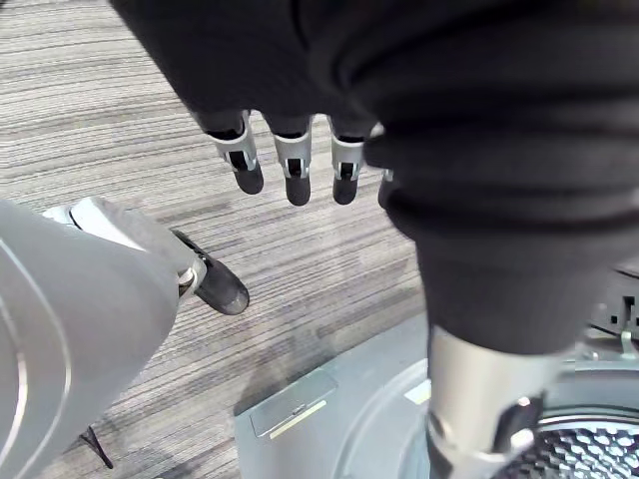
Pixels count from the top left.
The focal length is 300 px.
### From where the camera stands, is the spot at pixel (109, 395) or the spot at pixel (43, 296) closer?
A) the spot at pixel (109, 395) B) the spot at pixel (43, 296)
B

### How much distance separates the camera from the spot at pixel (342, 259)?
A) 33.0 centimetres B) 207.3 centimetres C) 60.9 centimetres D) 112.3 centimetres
C

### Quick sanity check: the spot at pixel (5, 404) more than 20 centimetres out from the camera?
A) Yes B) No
B

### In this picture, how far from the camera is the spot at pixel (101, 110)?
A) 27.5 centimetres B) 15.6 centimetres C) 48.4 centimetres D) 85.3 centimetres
C

